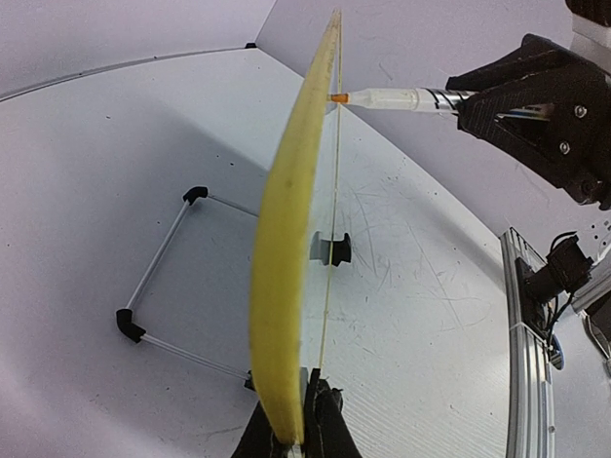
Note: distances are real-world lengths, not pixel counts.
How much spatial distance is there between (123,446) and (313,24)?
786 mm

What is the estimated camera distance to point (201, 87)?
0.460 m

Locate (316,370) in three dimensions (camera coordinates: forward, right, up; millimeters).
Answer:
(257, 9, -117)

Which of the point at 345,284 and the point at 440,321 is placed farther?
the point at 440,321

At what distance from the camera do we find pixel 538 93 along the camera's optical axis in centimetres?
11.6

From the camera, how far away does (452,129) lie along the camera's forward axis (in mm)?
633

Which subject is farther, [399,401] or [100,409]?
[399,401]

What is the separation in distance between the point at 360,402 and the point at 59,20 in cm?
54.8

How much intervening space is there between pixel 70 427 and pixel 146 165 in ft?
0.829

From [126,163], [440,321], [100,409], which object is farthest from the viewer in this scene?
[440,321]

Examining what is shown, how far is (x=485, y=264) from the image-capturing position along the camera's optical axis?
539mm

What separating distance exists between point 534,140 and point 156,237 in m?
0.280

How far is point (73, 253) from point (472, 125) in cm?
27.6

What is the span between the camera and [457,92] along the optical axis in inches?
5.11

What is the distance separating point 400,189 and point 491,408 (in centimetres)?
37.1

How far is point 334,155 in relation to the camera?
0.502m

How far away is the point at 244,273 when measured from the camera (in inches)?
11.28

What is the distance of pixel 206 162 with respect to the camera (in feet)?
1.168

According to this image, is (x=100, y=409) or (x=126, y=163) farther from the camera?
(x=126, y=163)

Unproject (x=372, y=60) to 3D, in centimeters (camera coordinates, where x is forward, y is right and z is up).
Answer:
(64.0, 14.6, 35.9)

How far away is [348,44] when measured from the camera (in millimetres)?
642

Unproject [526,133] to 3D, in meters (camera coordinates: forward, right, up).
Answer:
(0.137, 0.111, 0.047)

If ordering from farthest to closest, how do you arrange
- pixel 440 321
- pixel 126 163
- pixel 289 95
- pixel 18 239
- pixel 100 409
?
pixel 289 95 > pixel 440 321 > pixel 126 163 > pixel 18 239 > pixel 100 409
